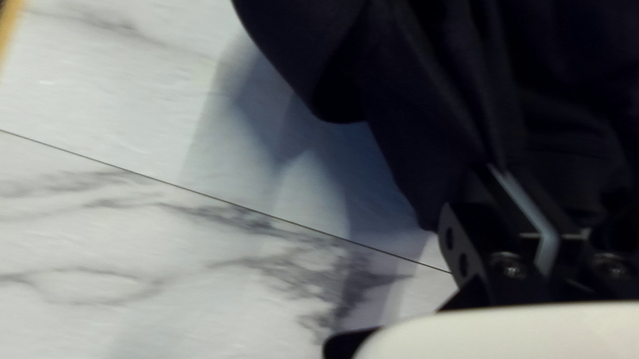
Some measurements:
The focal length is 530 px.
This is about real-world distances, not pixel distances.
The segment joining the spot at pixel 396,258 and the spot at pixel 417,59 has a length of 0.13 m.
By my estimate, the spot at pixel 442,285 is 0.27 m from the camera.
The range from the camera to the spot at pixel 322,0 is 0.14 m.
Comparing how far the spot at pixel 5,250 and the spot at pixel 353,16 are from the camera, the farther is the spot at pixel 5,250.
Relative to the camera, the spot at pixel 417,59 sits at a depth of 0.15 m.
From the lens, the spot at pixel 268,317 is about 0.22 m away.
